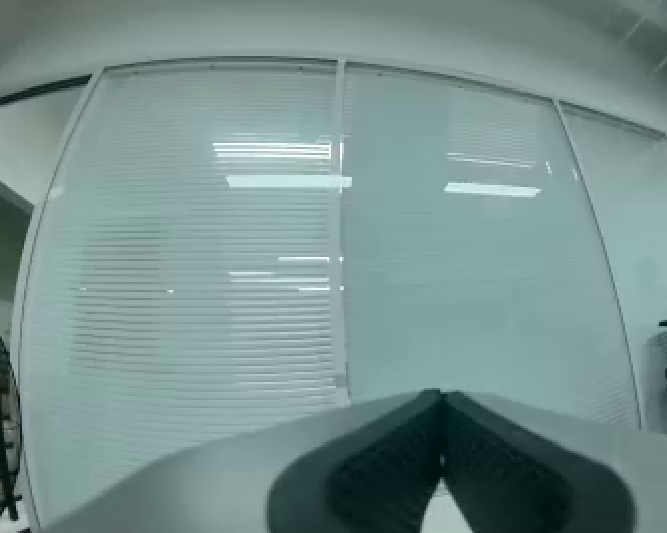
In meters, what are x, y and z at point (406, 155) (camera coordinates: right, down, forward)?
(0.249, -0.403, 1.039)

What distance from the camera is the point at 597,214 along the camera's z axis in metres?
0.973

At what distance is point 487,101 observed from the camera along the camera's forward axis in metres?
1.136

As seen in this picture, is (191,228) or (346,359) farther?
(191,228)

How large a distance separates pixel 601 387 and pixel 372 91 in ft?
4.834

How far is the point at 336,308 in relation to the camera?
88.9 centimetres

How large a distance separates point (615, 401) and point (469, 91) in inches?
58.08

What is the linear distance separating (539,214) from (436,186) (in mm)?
437

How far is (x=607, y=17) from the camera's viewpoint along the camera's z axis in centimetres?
134.3

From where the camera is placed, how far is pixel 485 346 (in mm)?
841

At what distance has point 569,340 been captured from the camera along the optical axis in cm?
82.9

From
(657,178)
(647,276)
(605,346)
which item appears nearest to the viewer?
(605,346)

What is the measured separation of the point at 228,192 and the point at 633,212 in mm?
1789

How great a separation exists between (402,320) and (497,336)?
0.312 meters

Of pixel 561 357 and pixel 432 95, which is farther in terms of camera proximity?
pixel 432 95

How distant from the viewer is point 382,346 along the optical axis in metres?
0.857

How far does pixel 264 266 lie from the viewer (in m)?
0.934

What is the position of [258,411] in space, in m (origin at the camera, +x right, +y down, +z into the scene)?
(-0.216, 0.382, 0.823)

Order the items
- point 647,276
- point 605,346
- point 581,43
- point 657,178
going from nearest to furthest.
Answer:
1. point 605,346
2. point 647,276
3. point 657,178
4. point 581,43

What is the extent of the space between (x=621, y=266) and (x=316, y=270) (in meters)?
1.253

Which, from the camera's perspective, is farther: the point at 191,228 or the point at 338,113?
the point at 338,113

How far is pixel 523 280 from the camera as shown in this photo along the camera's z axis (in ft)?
2.940

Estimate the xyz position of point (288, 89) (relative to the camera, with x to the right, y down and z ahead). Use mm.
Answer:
(-213, -680, 1132)
